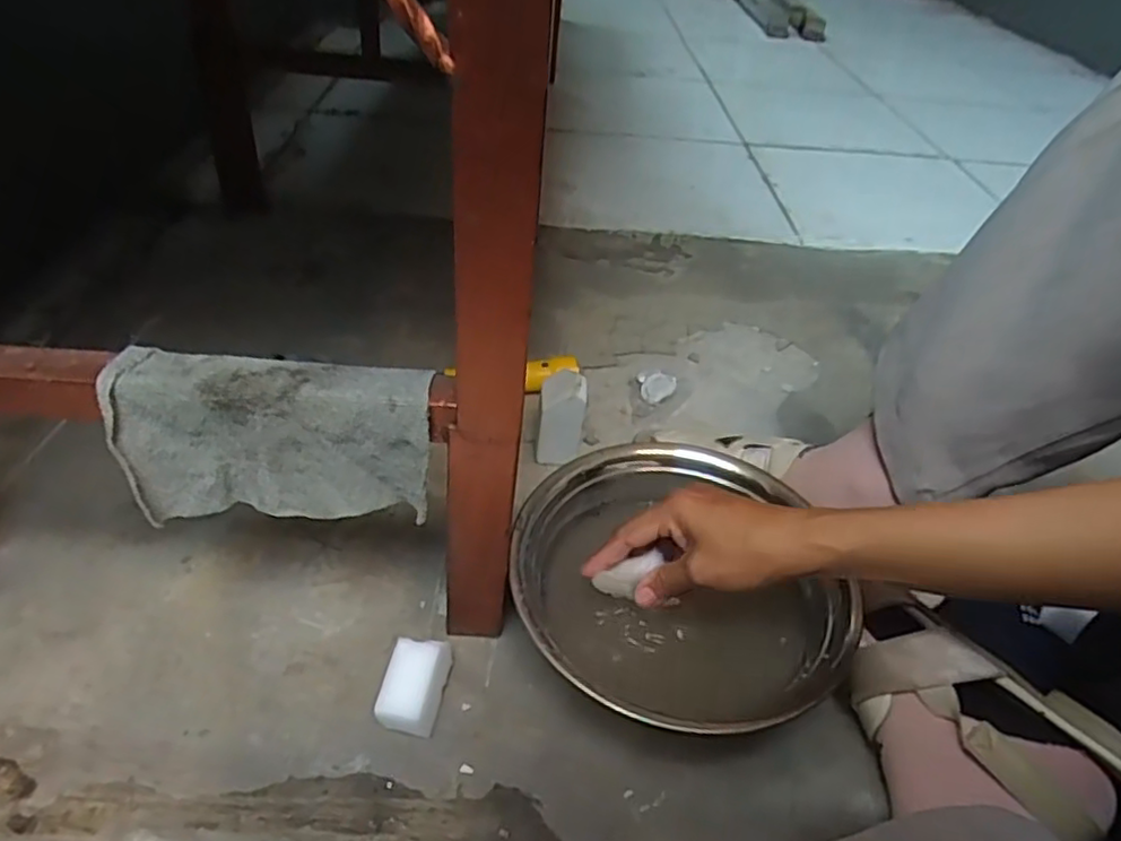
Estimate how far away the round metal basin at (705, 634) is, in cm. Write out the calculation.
Edges: (511, 587), (860, 587)
Actual span ≈ 25.0 cm
Apparent span = 860 - 511 = 349 px
Focal length ≈ 710 px
Distance = focal length × actual span / apparent span = 710 × 25.0 / 349 = 50.9 cm
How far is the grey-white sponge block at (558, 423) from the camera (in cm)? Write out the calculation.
Edges: (566, 369), (558, 466)
Actual span ≈ 8.6 cm
Apparent span = √((566 - 558)² + (466 - 369)²) = 97 px
Distance = focal length × actual span / apparent span = 710 × 8.6 / 97 = 62.9 cm
